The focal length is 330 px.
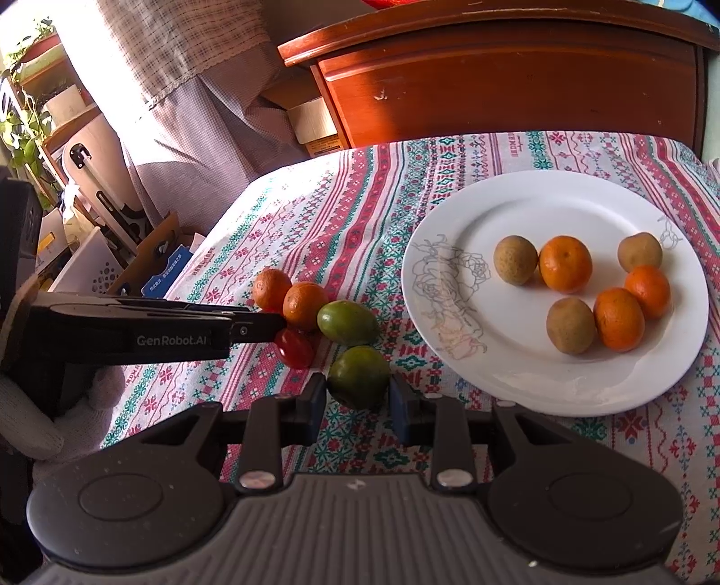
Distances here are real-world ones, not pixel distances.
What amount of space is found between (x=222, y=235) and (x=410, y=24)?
0.305 meters

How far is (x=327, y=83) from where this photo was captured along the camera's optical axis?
33.1cm

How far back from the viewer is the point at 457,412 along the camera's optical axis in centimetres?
8.4

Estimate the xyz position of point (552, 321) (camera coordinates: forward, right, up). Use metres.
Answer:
(0.142, 0.095, -0.009)

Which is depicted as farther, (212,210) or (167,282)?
(212,210)

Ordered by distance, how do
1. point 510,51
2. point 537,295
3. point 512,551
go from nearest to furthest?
point 512,551
point 537,295
point 510,51

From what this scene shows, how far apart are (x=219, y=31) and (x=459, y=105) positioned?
45.1cm

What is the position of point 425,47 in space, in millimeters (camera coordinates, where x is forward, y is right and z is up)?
(259, 70, 255)

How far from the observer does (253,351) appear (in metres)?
0.227

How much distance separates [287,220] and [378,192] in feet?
0.326

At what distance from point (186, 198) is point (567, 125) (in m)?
0.625

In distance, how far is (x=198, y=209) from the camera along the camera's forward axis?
0.582m

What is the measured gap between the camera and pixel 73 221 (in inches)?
18.89

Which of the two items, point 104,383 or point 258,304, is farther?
point 258,304

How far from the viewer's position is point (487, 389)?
139 millimetres

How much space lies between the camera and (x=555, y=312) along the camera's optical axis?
0.464ft

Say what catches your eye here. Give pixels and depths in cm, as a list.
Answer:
- white plate (554,194): 21.8 cm
- green fruit (359,377): 13.9 cm

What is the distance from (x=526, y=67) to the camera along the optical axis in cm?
23.5
